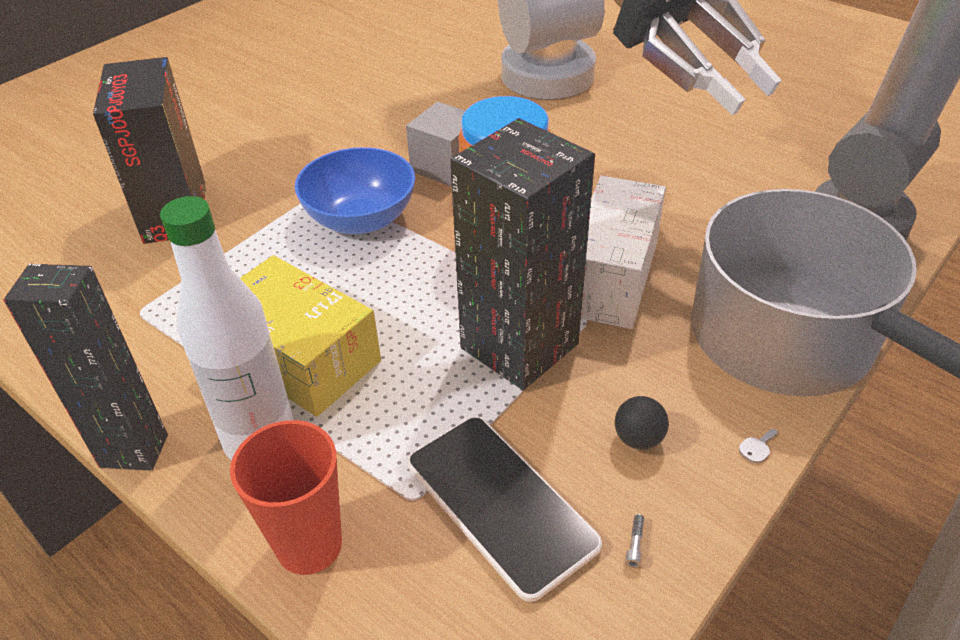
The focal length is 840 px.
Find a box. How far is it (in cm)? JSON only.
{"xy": [521, 248], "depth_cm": 61.3}
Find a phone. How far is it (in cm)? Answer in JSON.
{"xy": [505, 508], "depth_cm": 62.6}
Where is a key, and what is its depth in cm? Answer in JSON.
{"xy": [756, 447], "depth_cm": 67.1}
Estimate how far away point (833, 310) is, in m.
0.781
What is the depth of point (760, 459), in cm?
66.3
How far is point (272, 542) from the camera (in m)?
0.570
